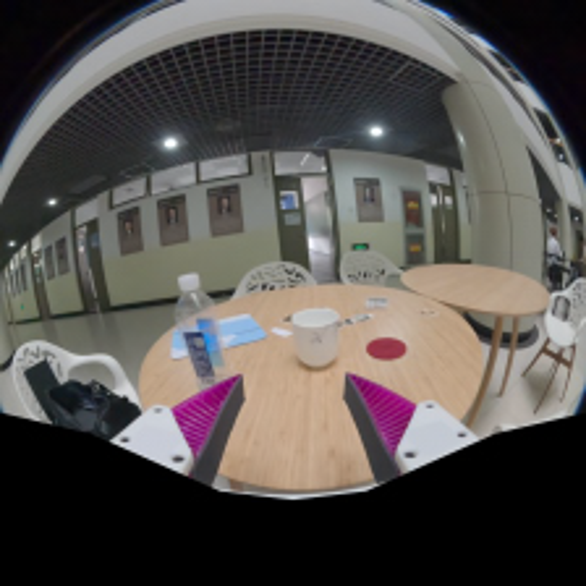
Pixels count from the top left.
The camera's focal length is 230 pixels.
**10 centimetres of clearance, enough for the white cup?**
yes

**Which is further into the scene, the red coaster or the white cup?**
the red coaster

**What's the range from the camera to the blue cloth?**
59.3 centimetres

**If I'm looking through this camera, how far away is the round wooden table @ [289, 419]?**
29.4 centimetres

